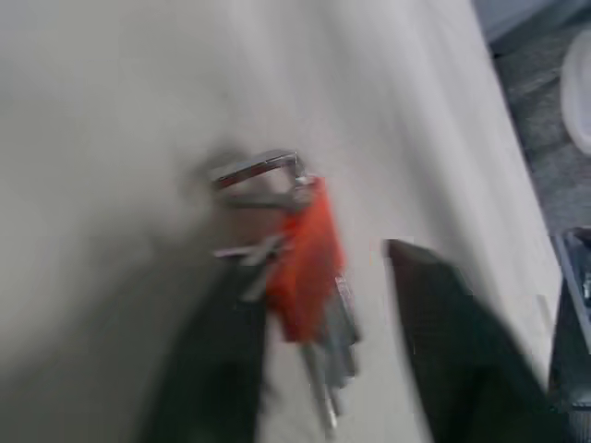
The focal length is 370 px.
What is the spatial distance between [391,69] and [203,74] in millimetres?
173

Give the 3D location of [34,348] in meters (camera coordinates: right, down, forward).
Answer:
(-0.048, 0.023, 0.065)

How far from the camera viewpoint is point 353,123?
182 millimetres

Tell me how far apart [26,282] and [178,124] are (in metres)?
0.054

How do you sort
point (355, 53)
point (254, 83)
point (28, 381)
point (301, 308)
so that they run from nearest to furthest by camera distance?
point (28, 381) → point (301, 308) → point (254, 83) → point (355, 53)

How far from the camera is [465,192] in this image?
302 millimetres

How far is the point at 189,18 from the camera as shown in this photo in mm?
116

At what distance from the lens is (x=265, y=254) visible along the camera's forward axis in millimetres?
91

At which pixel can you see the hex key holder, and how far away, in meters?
(310, 261), 0.097 meters

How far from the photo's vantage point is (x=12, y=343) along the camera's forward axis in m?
0.062

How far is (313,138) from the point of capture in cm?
14.9

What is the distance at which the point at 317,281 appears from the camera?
10.0 cm

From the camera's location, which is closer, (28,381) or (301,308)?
(28,381)

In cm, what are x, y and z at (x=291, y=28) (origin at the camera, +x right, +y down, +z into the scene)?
(-0.2, -8.7, 16.0)

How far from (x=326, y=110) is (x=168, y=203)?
98mm

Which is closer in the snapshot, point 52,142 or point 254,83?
point 52,142

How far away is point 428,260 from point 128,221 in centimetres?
7.0

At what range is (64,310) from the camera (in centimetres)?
7.0
